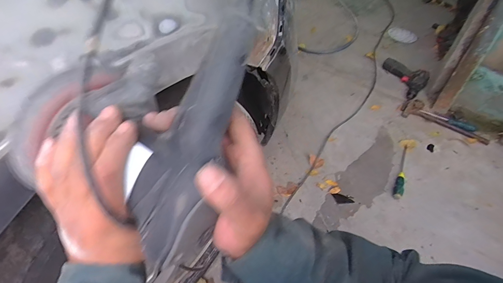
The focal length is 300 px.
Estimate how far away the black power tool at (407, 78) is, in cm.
131.0
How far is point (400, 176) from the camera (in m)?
1.054
